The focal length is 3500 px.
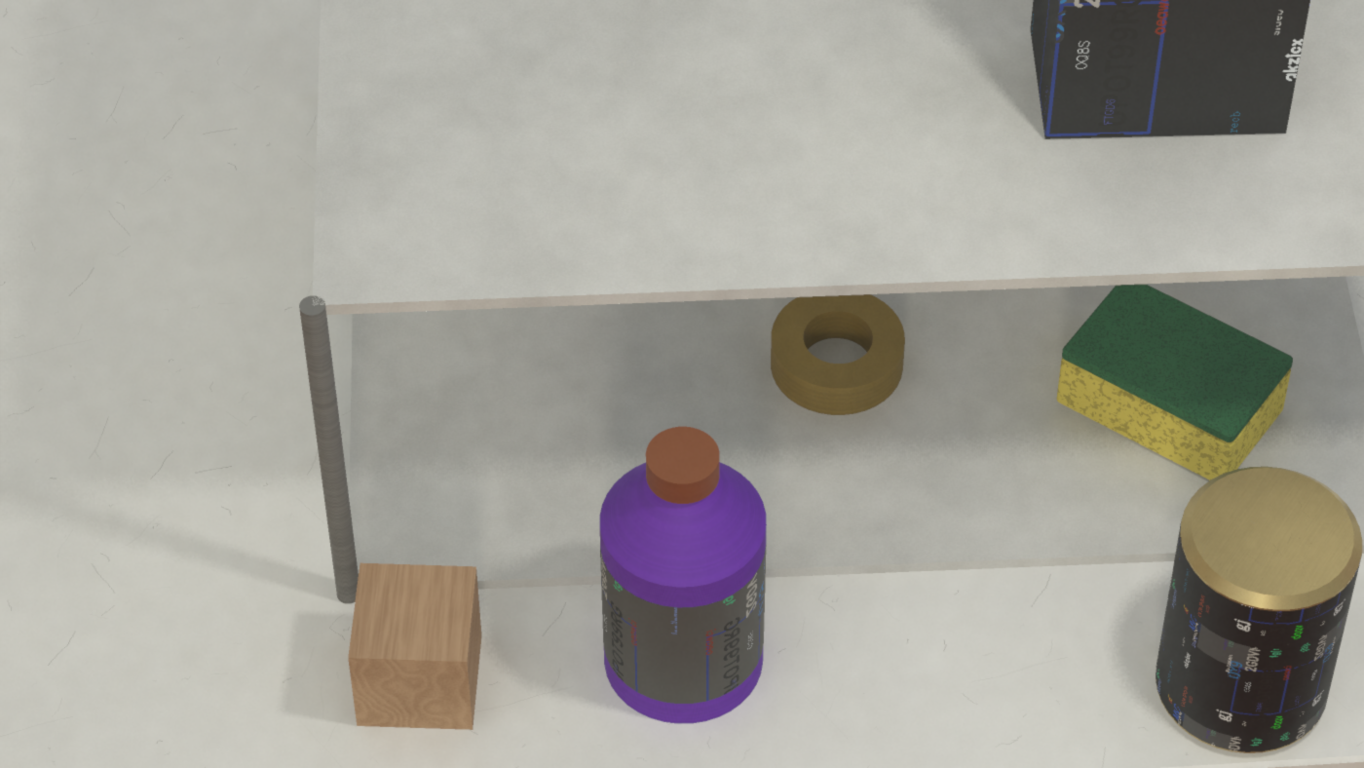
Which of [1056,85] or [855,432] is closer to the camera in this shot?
[1056,85]

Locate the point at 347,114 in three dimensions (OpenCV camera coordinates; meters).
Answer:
(-0.140, -0.113, 1.465)

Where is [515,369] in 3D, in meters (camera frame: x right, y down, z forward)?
(-0.077, -0.007, 1.618)

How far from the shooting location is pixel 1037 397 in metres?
1.61

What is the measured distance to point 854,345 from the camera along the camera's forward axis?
1627mm

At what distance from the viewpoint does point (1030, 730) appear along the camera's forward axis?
4.904ft

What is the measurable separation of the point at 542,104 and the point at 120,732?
32.3 cm

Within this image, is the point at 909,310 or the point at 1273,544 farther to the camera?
the point at 909,310

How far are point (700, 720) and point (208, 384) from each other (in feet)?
0.97

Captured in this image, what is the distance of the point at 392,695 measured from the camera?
4.851 ft

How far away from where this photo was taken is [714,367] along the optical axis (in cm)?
161.9

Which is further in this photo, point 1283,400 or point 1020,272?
point 1283,400

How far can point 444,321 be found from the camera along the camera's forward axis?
1.64 meters

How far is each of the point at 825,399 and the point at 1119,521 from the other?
0.475 ft

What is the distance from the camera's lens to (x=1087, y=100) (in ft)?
4.71

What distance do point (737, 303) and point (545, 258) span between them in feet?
0.81

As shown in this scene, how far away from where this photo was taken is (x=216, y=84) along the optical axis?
5.736 ft
